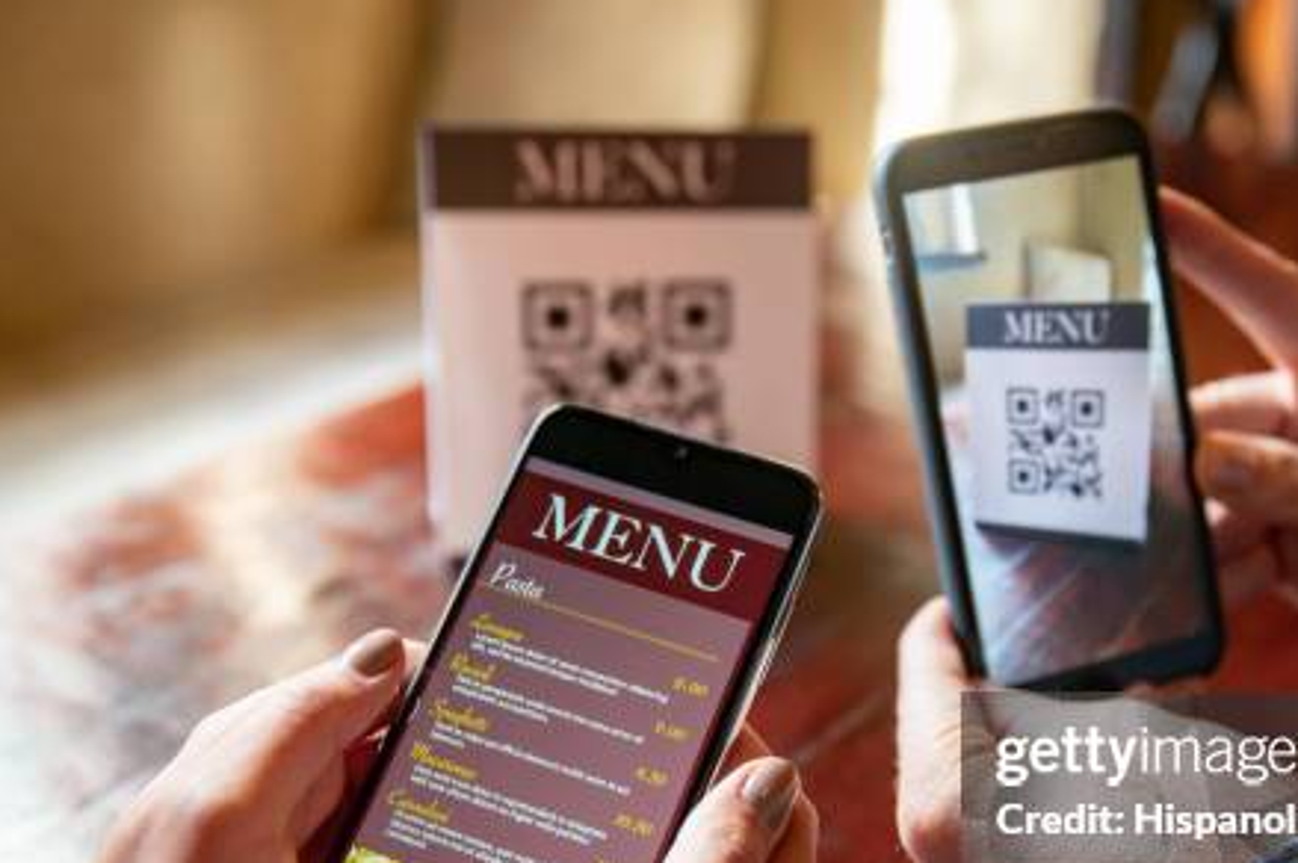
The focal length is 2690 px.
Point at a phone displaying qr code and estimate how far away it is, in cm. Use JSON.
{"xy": [1054, 403], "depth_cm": 72.6}
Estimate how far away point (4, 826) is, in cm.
68.0
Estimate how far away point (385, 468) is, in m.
0.908
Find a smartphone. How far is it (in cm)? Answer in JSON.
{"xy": [545, 734], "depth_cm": 61.3}
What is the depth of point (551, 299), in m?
0.833
